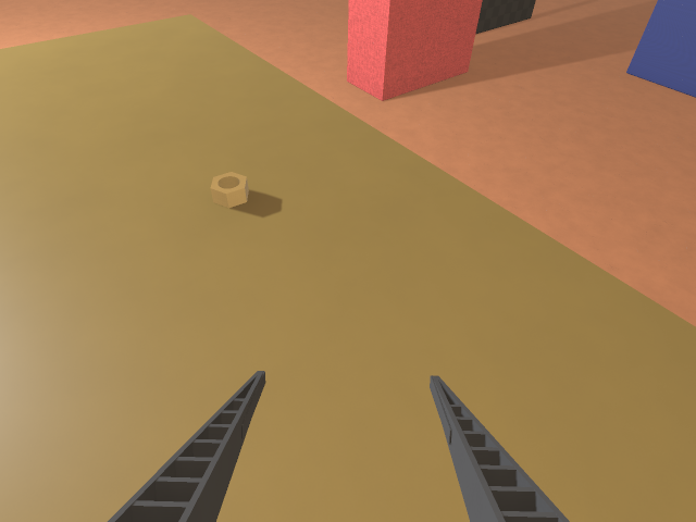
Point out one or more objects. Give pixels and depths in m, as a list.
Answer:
- nut [230, 195]: 0.350 m

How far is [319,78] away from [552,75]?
1.057 meters

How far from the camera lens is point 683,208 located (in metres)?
1.410

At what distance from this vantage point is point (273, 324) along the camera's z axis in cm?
27.8

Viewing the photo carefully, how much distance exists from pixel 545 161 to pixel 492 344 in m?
1.487

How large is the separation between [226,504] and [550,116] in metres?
1.940

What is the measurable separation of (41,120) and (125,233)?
211 mm

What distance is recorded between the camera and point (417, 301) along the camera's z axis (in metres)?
0.293

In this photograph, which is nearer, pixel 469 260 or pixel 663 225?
pixel 469 260

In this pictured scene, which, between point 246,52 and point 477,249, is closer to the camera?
point 477,249

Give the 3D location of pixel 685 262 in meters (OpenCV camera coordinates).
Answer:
(0.894, 0.004, 1.236)

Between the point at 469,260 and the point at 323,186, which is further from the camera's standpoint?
the point at 323,186

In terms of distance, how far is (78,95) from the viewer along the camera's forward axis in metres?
0.488

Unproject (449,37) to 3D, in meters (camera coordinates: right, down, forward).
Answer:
(0.416, -0.914, 1.910)

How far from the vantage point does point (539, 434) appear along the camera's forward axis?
9.15 inches

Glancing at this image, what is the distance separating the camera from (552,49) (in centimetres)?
234.9

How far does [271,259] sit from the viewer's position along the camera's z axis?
0.318 meters

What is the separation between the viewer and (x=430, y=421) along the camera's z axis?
0.236 metres
